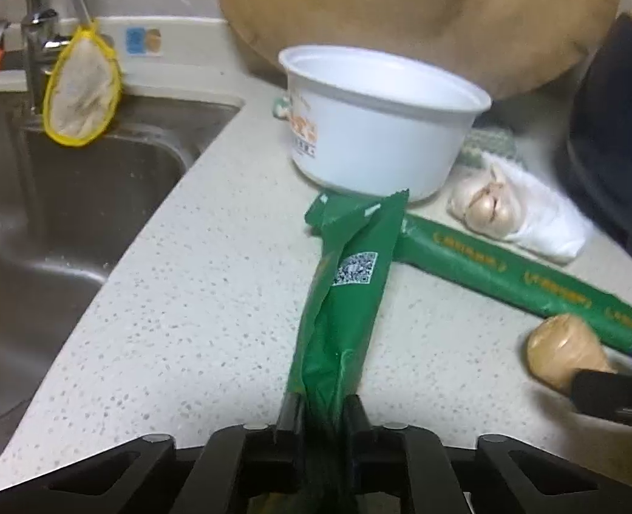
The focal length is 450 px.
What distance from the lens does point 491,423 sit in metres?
0.191

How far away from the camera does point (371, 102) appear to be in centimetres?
25.0

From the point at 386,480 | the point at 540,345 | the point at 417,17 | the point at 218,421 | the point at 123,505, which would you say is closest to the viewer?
the point at 123,505

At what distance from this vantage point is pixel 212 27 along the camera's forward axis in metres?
0.467

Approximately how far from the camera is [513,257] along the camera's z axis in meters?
0.259

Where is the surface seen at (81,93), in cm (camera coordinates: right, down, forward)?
(-23.0, -16.6, 38.9)

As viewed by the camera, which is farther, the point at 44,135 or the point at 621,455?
the point at 44,135

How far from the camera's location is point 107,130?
1.361ft

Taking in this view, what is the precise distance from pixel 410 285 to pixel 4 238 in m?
0.555

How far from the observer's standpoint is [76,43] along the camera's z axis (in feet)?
1.202

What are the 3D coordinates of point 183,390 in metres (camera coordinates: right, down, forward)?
(-0.058, 0.057, 0.185)

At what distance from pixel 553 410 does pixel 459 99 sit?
225mm

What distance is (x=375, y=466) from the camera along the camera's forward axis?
98 mm

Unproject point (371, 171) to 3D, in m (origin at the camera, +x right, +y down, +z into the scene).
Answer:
(0.034, -0.053, 0.278)

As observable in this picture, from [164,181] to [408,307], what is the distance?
0.907 ft

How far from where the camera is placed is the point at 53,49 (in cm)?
38.2

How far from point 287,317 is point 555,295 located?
0.507ft

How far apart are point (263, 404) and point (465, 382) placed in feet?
0.322

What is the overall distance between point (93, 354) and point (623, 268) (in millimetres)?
371

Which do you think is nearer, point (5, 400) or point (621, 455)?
point (621, 455)

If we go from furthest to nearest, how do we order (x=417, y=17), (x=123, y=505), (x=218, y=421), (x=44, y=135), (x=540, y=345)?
(x=44, y=135)
(x=417, y=17)
(x=540, y=345)
(x=218, y=421)
(x=123, y=505)

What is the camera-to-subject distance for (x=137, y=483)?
2.81 inches

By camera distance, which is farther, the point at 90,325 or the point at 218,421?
the point at 90,325
